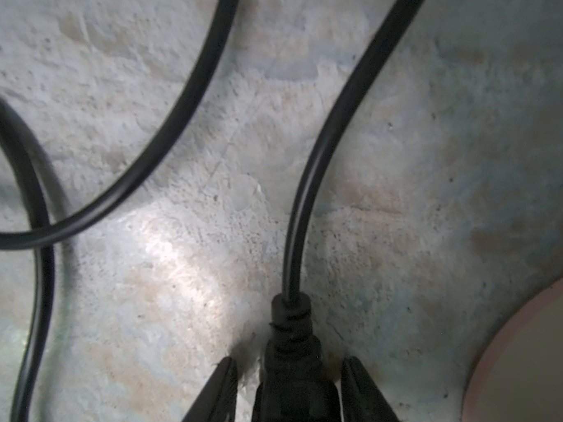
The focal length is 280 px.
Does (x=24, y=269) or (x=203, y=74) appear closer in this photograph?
(x=203, y=74)

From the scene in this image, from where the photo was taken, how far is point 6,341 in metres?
0.097

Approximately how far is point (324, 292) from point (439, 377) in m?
0.049

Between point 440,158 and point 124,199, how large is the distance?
0.090 m

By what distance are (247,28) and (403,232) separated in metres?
0.069

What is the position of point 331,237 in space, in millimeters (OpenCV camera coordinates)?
(16, 8, 85)

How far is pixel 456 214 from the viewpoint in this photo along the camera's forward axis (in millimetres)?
82

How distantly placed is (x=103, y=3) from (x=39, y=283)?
0.255 feet

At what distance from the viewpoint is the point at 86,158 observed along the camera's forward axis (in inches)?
3.26

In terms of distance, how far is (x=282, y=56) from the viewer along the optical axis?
76 millimetres

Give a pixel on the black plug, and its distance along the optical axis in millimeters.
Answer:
(294, 395), 79 millimeters

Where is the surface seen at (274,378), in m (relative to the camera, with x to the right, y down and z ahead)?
(-0.002, 0.045, 0.079)

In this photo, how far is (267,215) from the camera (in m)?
0.085

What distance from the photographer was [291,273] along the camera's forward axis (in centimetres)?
7.6

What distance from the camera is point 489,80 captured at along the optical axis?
0.075 m

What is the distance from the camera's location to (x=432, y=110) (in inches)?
3.03
